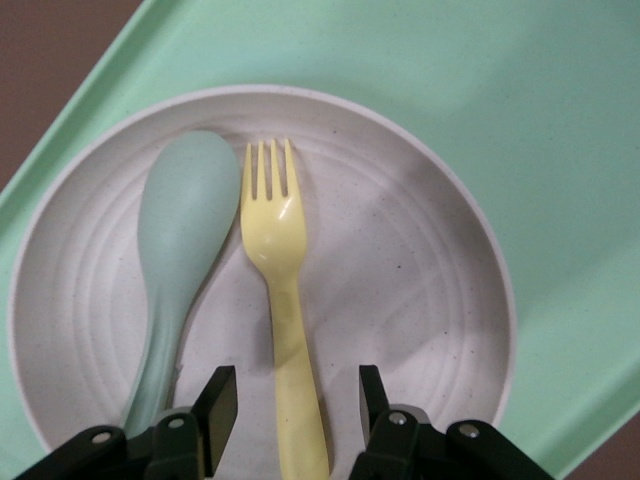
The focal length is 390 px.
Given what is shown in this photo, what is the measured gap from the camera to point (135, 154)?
5.85 inches

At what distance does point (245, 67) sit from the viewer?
0.525 feet

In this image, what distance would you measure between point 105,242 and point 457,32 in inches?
6.67

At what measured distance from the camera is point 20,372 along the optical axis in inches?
5.88

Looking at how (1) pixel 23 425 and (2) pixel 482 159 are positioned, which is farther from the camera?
(1) pixel 23 425

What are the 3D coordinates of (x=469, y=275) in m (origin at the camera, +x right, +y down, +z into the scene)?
(0.061, 0.014, 0.159)

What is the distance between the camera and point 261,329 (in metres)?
0.172

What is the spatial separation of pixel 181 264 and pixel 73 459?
0.221 ft

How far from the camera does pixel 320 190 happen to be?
16.3cm

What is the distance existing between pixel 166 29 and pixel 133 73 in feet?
0.075

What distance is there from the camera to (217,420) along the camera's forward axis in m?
0.131

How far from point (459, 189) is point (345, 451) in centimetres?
13.2

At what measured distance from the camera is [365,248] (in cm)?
16.7

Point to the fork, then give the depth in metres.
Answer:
[280, 300], 0.158 metres

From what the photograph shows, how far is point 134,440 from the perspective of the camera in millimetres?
113

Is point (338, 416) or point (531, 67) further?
point (338, 416)

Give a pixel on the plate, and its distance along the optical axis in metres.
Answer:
(420, 270), 0.169 metres

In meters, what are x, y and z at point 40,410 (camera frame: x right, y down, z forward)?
(-0.113, 0.068, 0.154)
